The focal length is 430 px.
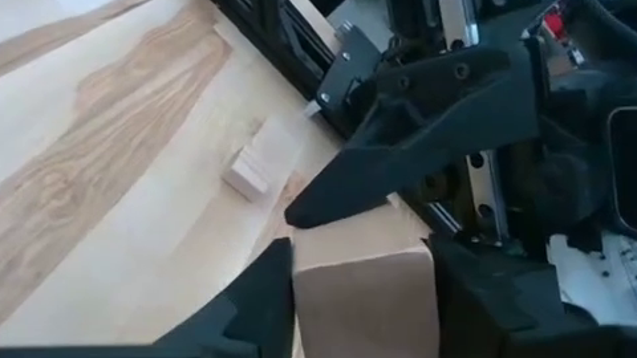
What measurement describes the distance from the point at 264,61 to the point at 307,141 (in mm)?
91

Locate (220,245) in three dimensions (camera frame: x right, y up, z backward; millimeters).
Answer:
(-65, -44, -283)

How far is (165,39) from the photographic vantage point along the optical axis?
339mm

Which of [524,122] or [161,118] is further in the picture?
[161,118]

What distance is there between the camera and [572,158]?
0.144m

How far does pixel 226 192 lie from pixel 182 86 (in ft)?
0.300

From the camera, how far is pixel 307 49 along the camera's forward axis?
46.2cm

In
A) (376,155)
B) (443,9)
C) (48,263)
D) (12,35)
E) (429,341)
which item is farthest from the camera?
(12,35)

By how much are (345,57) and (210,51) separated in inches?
6.71

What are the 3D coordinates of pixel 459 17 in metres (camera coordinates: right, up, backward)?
(0.048, 0.055, -0.147)

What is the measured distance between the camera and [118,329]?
0.699ft

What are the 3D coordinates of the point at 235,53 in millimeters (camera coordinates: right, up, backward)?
(-77, 116, -397)

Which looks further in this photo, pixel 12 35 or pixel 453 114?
pixel 12 35

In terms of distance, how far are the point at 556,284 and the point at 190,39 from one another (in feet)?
1.068

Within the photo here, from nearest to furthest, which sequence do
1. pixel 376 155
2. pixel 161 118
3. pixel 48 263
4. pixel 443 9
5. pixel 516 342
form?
pixel 516 342 → pixel 376 155 → pixel 443 9 → pixel 48 263 → pixel 161 118

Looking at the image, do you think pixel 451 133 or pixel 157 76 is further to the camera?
pixel 157 76

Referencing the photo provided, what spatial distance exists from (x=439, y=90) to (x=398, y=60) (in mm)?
38

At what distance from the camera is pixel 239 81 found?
0.382 m

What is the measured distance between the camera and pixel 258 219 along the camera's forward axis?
0.318m

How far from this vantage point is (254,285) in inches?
3.01

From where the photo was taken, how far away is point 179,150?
0.297 m

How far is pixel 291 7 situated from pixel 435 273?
47.1 cm

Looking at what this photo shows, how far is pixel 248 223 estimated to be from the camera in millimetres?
310
